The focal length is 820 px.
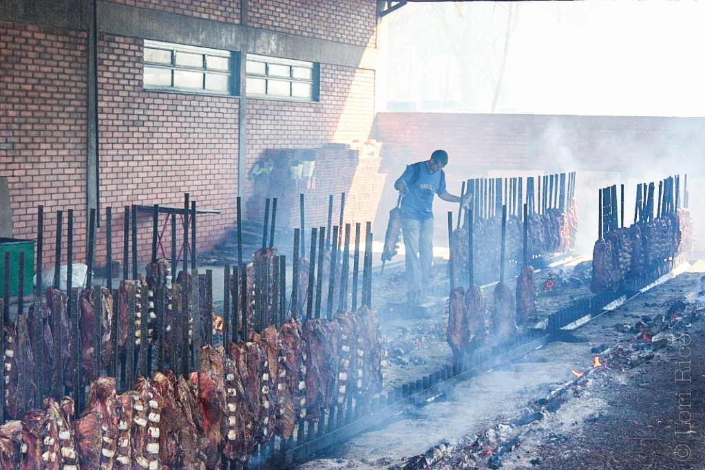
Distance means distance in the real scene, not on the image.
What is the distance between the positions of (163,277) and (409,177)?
17.8 ft

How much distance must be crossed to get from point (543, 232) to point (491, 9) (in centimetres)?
5101

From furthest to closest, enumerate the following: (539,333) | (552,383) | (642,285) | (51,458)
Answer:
(642,285) > (539,333) > (552,383) > (51,458)

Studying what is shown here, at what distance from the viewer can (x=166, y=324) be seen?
759 cm

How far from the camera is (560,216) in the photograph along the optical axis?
50.2ft

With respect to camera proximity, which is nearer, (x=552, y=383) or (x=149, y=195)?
(x=552, y=383)

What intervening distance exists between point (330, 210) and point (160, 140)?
19.9 ft

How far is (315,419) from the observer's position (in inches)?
264

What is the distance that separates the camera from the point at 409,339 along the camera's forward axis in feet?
33.4

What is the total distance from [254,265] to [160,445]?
7.99ft

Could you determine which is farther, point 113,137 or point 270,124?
point 270,124

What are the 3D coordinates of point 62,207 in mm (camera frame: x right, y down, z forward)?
(-4644, -442, 13102)

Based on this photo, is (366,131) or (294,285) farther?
(366,131)

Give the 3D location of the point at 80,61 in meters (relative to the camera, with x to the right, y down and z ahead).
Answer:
(-4.40, -2.80, 13.19)

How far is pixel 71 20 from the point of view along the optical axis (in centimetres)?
1287

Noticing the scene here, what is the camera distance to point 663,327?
1062cm

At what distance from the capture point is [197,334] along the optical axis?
5559 millimetres

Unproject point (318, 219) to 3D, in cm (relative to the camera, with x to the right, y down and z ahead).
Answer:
(-76, -35, 1816)

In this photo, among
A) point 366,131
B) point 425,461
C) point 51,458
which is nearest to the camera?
point 51,458

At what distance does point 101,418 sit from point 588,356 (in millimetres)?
6375

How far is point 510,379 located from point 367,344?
225 centimetres

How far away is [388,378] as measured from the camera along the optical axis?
8.75m

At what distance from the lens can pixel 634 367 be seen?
351 inches
